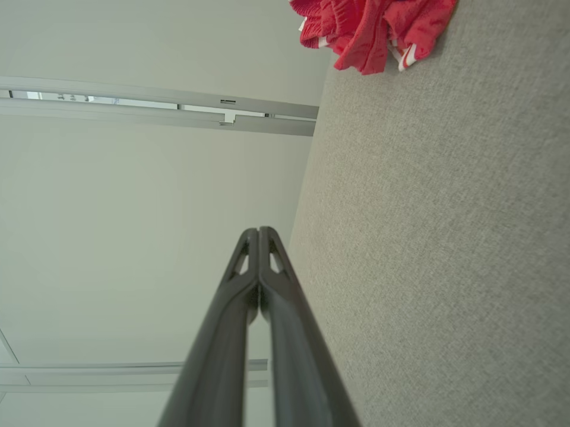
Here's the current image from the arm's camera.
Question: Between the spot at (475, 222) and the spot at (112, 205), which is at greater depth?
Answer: The spot at (112, 205)

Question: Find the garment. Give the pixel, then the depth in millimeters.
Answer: (374, 26), 200 millimetres

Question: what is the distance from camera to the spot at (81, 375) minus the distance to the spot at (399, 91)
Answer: 804 millimetres

